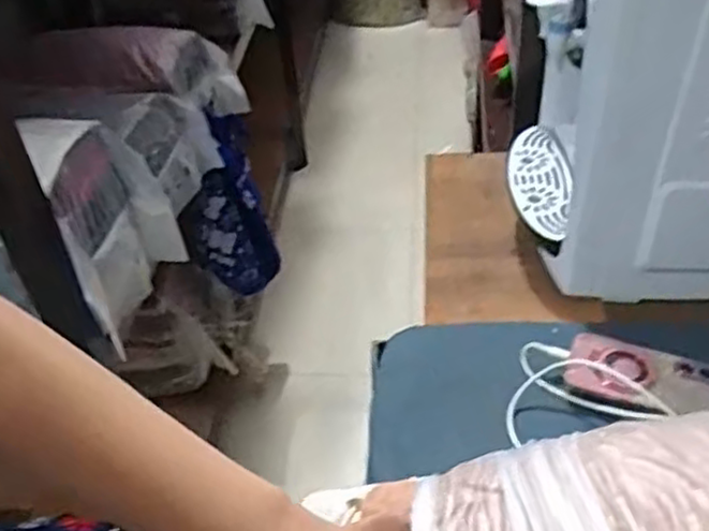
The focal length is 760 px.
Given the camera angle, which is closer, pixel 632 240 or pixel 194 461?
pixel 194 461

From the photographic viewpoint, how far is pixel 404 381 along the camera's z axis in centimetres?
78.2

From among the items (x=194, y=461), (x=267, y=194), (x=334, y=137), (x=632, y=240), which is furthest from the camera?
(x=334, y=137)

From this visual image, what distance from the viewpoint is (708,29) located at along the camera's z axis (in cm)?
68.0

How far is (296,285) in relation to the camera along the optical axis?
250.1 centimetres

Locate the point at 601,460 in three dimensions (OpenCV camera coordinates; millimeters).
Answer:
(142, 114, 425)

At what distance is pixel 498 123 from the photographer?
1893 millimetres

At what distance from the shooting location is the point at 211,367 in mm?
1646

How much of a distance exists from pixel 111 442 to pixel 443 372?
521 mm

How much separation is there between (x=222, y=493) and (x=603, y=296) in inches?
25.71

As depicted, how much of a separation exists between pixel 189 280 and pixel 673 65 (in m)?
1.160

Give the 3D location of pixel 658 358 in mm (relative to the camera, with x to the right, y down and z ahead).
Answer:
(303, 95, 747)

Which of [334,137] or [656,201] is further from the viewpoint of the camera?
[334,137]

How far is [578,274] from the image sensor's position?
85.3 centimetres

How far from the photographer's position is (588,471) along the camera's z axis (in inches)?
16.57

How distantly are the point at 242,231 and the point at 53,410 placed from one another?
1.344m

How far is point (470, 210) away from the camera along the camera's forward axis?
41.64 inches

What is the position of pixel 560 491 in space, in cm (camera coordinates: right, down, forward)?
(11.7, 12.9, 41.7)

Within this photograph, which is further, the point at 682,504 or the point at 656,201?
the point at 656,201

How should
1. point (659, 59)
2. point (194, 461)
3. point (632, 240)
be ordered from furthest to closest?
point (632, 240)
point (659, 59)
point (194, 461)

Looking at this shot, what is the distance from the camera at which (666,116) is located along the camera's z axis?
0.739m

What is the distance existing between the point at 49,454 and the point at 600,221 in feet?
2.185

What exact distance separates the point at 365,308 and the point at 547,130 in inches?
59.40
